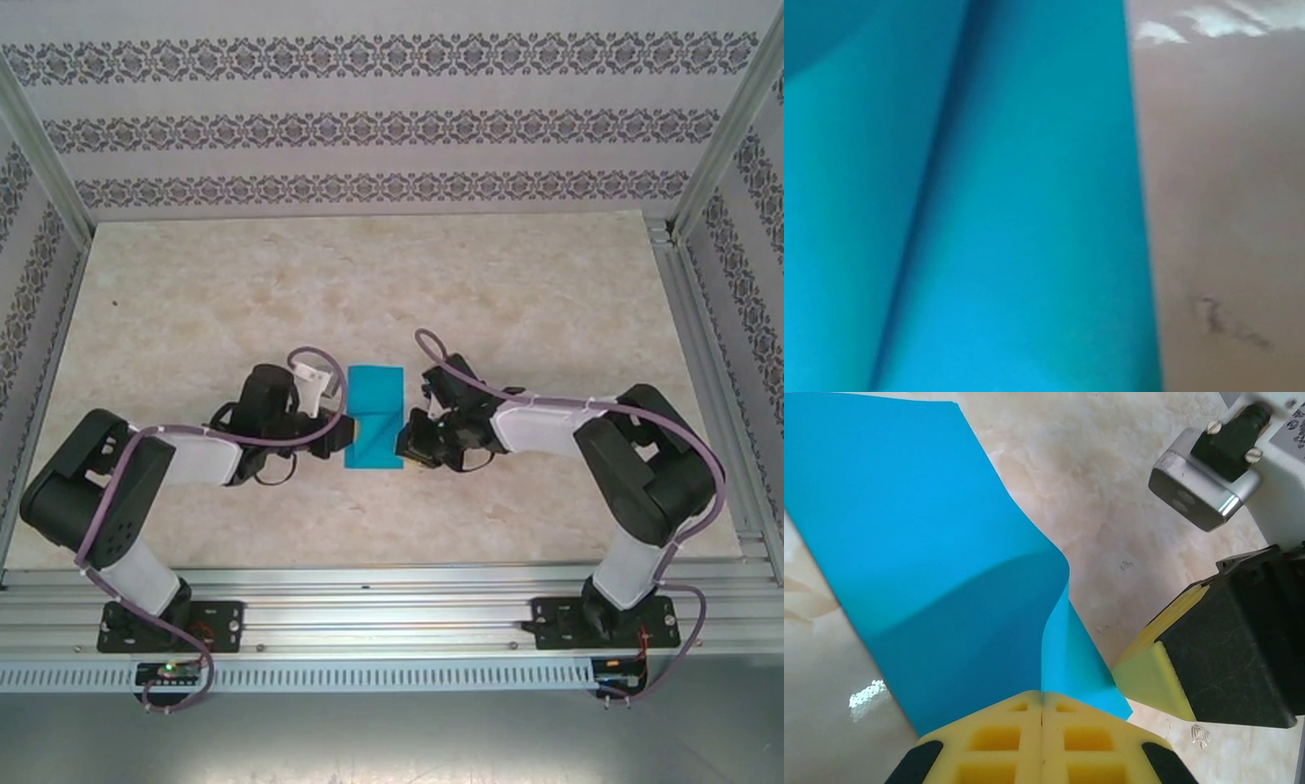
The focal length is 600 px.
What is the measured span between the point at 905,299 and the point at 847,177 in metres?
0.042

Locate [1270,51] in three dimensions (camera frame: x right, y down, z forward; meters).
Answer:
(0.024, -0.015, 0.061)

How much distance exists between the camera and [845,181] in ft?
0.297

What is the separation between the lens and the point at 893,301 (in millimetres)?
127

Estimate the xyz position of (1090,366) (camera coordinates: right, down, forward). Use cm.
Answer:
(0.8, 2.7, 9.5)

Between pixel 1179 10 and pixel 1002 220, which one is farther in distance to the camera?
pixel 1002 220

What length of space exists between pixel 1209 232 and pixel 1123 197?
0.52 inches

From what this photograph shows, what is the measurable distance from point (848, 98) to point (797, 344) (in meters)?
0.049

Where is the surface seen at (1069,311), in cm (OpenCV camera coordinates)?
(0.4, 1.8, 9.4)

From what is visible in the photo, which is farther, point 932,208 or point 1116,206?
point 932,208

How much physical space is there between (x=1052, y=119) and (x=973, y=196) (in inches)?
0.91

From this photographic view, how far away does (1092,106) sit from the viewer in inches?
3.12

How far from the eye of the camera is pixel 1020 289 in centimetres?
10.0

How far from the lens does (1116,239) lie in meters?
0.083

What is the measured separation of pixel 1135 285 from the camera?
3.30 inches

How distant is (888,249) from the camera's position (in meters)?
0.106

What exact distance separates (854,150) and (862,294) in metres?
0.031

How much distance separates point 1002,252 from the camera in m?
0.100

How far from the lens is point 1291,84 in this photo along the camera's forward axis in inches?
2.39

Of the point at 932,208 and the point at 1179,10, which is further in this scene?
the point at 932,208
